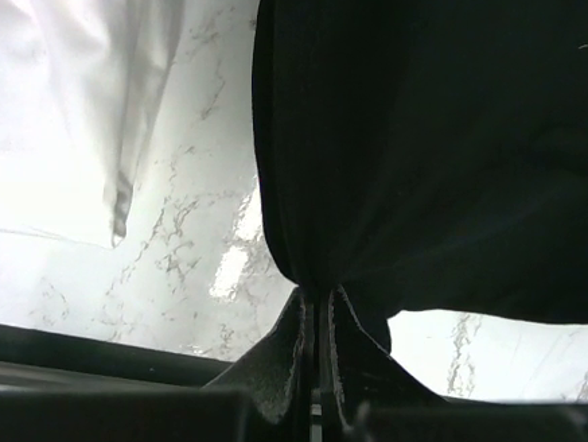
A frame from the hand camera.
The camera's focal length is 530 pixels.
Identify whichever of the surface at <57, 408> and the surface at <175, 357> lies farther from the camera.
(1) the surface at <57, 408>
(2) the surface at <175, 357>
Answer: 2
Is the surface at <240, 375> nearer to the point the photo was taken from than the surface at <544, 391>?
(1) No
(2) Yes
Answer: 2
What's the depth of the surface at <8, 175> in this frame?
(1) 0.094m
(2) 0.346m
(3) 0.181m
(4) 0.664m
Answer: 3
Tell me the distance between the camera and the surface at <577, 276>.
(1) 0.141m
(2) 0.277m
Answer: 2
